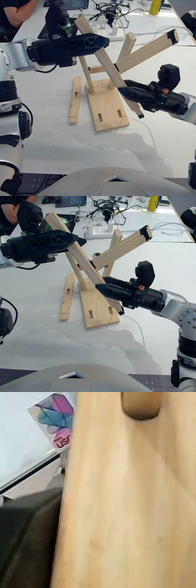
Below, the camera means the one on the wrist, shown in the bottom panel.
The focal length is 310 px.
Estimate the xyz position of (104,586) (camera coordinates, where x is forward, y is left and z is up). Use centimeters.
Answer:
(7.5, -0.2, -2.3)

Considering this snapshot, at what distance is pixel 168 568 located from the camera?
7.6cm

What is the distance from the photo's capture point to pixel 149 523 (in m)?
0.080

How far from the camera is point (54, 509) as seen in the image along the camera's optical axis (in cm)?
8.3

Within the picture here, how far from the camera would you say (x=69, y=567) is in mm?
78

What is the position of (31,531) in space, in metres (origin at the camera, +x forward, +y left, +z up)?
(0.069, 0.014, -0.009)

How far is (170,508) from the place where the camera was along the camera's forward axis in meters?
0.080

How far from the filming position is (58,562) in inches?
3.13

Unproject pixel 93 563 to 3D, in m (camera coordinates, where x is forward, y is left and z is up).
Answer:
(0.077, 0.001, -0.018)

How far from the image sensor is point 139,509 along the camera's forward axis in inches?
3.18

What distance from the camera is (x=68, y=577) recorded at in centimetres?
7.7

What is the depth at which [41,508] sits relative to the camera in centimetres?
7.5
